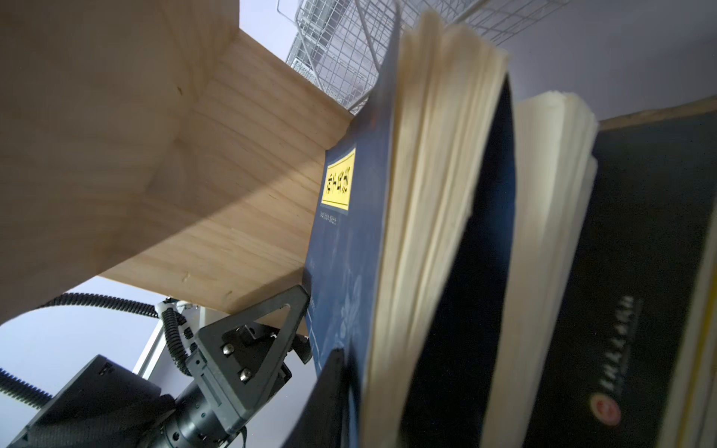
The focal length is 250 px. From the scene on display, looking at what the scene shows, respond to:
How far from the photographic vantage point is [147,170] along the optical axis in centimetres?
16.9

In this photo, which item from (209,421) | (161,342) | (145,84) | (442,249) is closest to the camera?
(442,249)

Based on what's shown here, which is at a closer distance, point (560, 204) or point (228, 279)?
point (560, 204)

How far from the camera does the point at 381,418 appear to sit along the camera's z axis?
6.4cm

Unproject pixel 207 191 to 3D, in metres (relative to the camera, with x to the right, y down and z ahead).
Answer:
(-0.122, -0.018, 0.198)

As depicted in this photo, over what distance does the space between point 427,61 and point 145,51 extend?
0.13m

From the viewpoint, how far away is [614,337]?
0.07 meters

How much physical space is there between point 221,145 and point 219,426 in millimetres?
215

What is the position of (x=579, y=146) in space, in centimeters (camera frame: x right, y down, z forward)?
(6.7, -2.0, 7.8)

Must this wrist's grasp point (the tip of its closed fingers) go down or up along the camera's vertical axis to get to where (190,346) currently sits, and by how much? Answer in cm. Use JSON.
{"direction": "down", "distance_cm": 5.8}

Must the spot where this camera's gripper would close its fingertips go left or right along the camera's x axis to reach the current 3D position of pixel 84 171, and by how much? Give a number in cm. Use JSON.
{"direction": "left", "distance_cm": 12.5}

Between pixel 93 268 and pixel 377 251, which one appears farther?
pixel 93 268

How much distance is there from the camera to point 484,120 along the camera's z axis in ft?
0.21

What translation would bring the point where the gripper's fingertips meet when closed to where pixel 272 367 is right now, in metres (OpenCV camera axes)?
(-0.063, 0.050, 0.084)

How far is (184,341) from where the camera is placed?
22.8cm

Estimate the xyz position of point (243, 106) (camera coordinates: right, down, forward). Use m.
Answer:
(-0.097, -0.083, 0.205)

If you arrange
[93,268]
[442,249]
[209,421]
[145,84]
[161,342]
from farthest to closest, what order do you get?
[161,342] > [209,421] > [93,268] > [145,84] > [442,249]

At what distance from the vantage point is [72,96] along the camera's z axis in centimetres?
9.1

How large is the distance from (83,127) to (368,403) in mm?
144

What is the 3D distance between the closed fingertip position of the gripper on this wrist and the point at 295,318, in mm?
111

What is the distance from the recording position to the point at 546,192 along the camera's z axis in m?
0.08

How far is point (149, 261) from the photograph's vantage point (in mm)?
184

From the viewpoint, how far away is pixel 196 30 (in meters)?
0.14

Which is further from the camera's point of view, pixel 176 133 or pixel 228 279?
pixel 228 279

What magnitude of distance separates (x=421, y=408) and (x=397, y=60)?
8.4 cm

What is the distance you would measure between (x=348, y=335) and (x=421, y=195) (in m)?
0.05

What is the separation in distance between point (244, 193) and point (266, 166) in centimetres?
2.8
